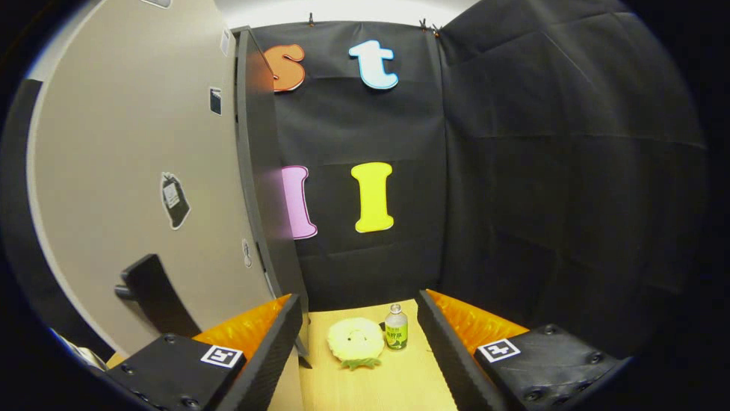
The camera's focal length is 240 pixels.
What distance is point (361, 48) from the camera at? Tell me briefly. From where the picture was taken, point (361, 48) is about 30.8 inches away.
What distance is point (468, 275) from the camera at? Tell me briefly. From where the picture was taken, point (468, 275) is about 36.3 inches away.
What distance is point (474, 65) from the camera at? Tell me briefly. From where the picture was taken, point (474, 65) is about 27.1 inches away.
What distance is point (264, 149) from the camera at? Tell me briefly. From where the picture was taken, point (264, 149) is about 18.4 inches away.
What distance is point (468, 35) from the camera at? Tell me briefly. From where the picture was taken, point (468, 35) is about 25.7 inches away.
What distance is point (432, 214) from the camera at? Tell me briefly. From where the picture was taken, point (432, 214) is about 39.1 inches away.
